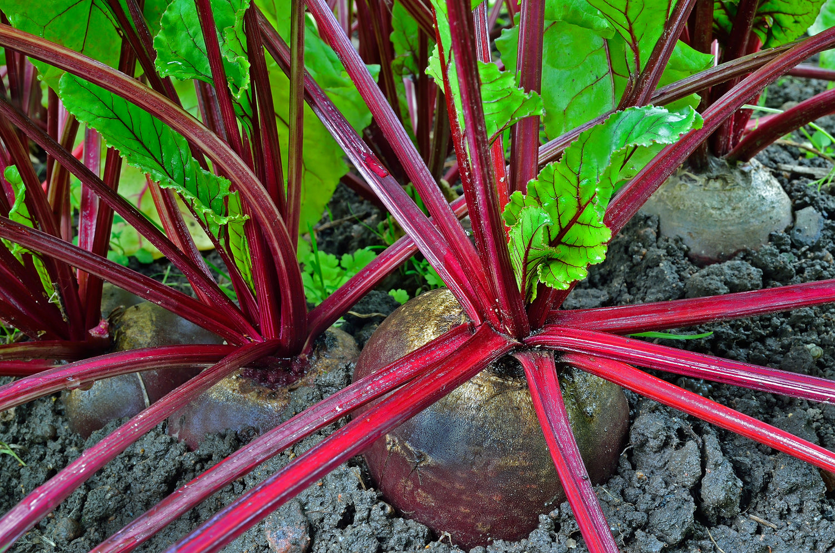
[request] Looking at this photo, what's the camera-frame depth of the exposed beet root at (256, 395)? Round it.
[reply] Depth: 0.32m.
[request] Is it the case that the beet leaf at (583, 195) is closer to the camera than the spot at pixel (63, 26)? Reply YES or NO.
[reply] YES.
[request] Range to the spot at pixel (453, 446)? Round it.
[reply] Looks like 0.28m.
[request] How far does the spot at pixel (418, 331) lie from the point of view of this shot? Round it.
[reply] 0.30m, roughly.
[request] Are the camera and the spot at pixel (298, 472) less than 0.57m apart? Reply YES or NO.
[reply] YES.
